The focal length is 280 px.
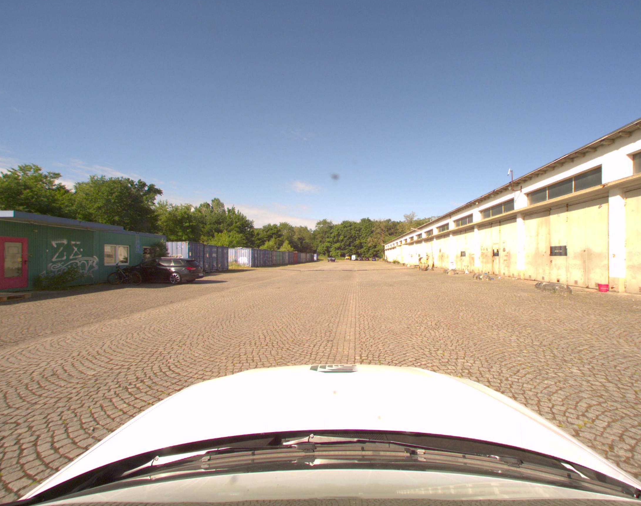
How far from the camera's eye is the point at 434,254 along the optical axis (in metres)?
33.8

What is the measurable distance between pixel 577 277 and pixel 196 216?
216ft

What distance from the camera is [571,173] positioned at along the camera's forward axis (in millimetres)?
12018

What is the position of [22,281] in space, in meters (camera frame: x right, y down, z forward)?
(-12.08, 1.14, 11.93)

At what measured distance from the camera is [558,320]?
6001 mm

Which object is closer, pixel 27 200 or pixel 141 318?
pixel 141 318

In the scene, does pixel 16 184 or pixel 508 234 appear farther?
pixel 16 184

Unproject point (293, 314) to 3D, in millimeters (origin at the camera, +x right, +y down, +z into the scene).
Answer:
(-698, 1612, 7487)

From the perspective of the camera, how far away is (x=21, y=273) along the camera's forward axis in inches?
469

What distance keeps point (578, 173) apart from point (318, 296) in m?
12.1

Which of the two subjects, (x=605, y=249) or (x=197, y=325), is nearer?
(x=197, y=325)

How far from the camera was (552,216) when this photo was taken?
1340cm

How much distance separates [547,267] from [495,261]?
537cm

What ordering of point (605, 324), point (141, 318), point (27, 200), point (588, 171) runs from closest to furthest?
point (605, 324) → point (141, 318) → point (588, 171) → point (27, 200)

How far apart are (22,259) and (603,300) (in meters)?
21.0

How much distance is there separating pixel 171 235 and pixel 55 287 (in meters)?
47.5

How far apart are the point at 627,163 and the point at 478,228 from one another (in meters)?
12.3

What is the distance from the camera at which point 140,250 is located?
61.3 feet

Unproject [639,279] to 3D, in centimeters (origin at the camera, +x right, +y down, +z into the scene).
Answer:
(1068, 87, 915)

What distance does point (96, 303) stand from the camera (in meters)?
9.26

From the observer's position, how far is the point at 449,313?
23.5 ft

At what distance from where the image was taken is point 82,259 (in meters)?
14.6

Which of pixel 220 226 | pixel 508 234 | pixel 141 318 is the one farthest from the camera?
pixel 220 226
